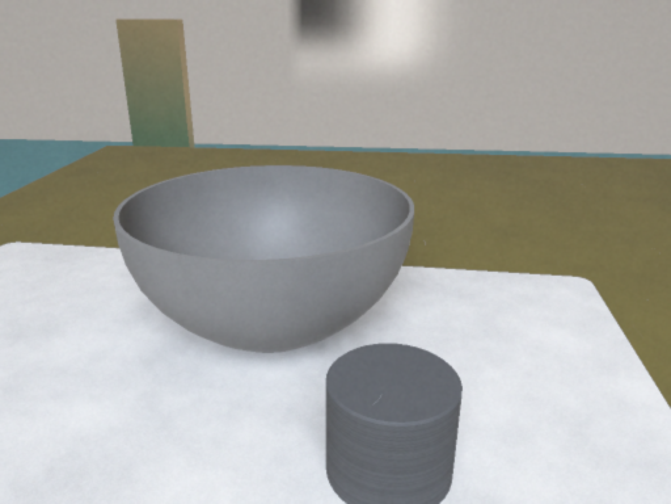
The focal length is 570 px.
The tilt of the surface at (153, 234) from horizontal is 73 degrees.
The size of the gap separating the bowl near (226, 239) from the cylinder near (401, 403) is 3.0 cm.
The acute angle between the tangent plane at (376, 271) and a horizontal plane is 81 degrees.
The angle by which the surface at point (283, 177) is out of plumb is 3 degrees.
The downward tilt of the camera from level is 23 degrees.
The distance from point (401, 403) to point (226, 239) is 21.8 cm.
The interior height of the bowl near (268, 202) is 7.3 cm.
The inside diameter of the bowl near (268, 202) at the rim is 16.1 cm.
